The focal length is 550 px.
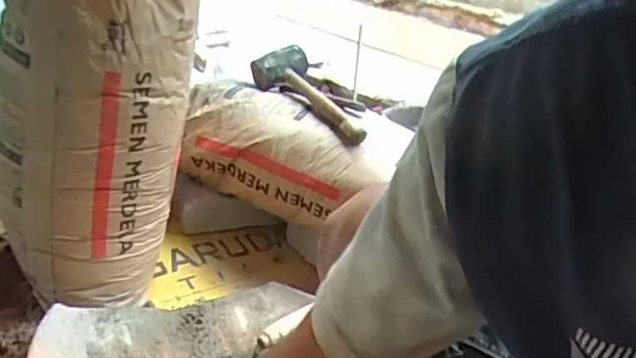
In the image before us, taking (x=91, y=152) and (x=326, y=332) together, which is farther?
(x=91, y=152)

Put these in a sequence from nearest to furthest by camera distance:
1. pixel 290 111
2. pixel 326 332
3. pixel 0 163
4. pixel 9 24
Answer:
pixel 326 332, pixel 9 24, pixel 0 163, pixel 290 111

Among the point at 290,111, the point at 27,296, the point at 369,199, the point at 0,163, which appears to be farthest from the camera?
the point at 290,111

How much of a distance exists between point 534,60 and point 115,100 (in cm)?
56.4

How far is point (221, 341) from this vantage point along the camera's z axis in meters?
0.814

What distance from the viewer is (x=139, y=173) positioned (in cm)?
77.1

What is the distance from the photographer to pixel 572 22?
23.5 cm

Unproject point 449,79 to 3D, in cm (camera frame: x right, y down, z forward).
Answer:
(6.7, -5.1, 27.7)

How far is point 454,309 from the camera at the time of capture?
0.304 meters

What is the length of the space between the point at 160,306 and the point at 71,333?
0.165m

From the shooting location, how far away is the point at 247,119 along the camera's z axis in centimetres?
98.8

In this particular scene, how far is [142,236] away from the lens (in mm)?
834

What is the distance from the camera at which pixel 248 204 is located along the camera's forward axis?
1069 millimetres

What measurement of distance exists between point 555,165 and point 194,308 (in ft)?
2.388

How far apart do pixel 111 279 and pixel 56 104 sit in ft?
0.891

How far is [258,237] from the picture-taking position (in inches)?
43.25

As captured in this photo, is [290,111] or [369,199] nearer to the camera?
[369,199]

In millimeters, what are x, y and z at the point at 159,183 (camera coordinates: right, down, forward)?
(-240, 7, 827)

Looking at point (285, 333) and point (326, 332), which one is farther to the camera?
point (285, 333)

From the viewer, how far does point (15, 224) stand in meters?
0.773

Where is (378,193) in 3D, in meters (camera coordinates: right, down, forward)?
(0.048, 0.012, 0.434)

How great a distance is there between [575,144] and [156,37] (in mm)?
559

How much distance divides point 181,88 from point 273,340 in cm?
38.0
